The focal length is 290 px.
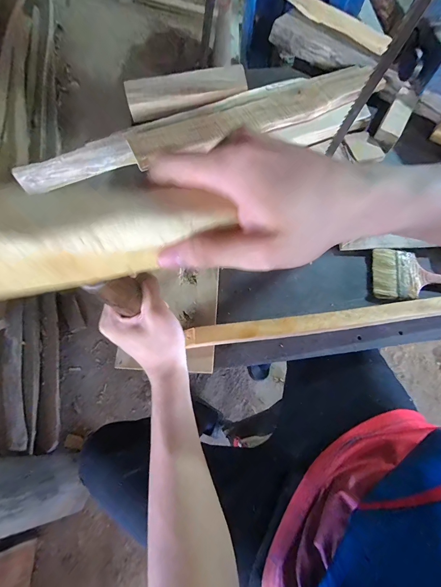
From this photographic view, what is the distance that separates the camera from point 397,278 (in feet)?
1.57

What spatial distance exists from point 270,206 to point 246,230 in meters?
0.02

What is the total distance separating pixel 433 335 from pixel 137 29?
7.522 ft

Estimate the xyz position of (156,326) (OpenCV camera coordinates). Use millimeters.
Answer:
(-63, 33, 282)

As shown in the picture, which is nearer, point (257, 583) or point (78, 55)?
point (257, 583)

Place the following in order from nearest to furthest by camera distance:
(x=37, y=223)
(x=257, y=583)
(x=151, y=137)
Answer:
1. (x=37, y=223)
2. (x=257, y=583)
3. (x=151, y=137)

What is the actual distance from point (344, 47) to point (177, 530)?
0.87 metres

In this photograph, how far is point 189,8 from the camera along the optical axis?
179.8 centimetres

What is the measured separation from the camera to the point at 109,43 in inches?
68.00

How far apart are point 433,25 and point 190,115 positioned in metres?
0.36

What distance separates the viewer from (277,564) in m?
0.34

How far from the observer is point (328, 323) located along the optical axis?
1.416 feet

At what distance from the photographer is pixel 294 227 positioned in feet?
0.53

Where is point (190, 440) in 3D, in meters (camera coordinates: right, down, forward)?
(-0.031, 0.153, 0.298)

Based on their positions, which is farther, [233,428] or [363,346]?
[233,428]

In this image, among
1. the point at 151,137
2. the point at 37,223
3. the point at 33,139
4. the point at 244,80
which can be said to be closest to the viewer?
the point at 37,223

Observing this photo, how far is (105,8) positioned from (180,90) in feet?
6.30

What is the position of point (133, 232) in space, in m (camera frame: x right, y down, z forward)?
(-0.049, -0.034, 0.159)

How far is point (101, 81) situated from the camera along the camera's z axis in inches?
66.87

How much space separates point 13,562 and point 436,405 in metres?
1.58

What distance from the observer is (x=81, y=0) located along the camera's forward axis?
1.72 metres

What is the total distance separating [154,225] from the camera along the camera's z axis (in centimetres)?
16.2
